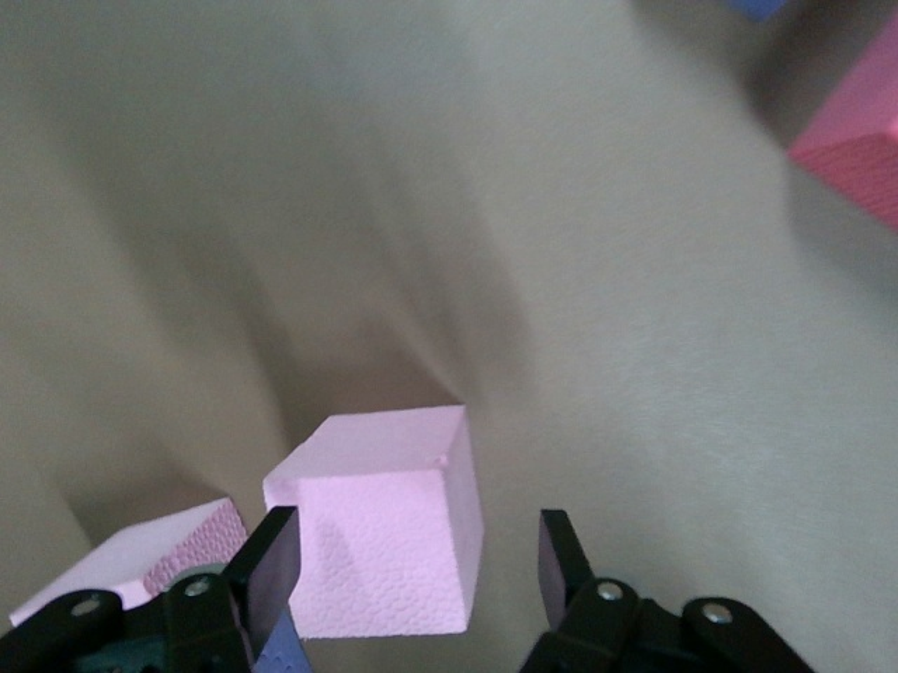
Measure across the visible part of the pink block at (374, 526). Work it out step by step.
Real size ~ 8.2 cm
Endpoints: (365, 413), (384, 634)
Apparent size = sqrt((384 - 365)**2 + (634 - 413)**2) = 222 px
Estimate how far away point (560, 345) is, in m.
0.216
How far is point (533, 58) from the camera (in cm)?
19.5
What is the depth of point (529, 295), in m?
0.213
